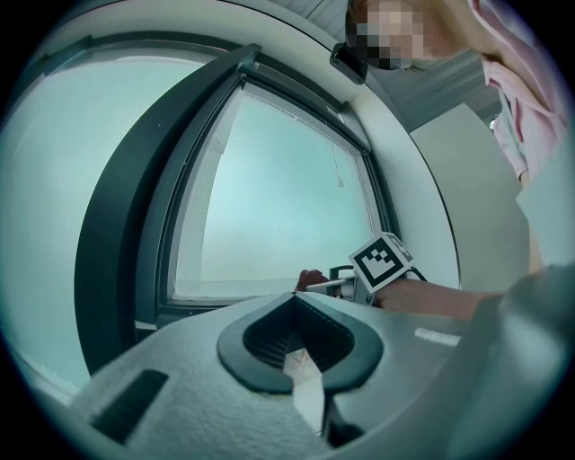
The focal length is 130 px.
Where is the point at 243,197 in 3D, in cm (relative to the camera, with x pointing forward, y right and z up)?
(31.5, -11.5, 7.7)

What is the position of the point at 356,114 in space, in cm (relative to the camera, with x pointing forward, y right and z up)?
(86.8, 55.0, 95.5)

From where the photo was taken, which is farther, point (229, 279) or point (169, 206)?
point (229, 279)

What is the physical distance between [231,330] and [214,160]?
0.362 meters

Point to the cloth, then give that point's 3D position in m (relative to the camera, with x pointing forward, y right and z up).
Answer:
(310,278), at (0.272, 0.042, -0.105)

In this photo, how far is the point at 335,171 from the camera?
585mm

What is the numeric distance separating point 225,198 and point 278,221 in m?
0.145

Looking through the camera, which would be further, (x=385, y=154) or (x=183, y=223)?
(x=385, y=154)

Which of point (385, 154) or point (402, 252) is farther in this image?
point (385, 154)

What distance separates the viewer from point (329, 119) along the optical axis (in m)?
0.528

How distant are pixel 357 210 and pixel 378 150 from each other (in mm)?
514

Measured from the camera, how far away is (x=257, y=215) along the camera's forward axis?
1.066 feet

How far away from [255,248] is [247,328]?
24.8cm

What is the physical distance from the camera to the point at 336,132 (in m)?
0.588

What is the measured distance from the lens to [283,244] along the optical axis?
342 millimetres

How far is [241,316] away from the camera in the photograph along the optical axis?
0.070 m

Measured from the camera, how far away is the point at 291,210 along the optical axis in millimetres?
385

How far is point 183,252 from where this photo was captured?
219mm
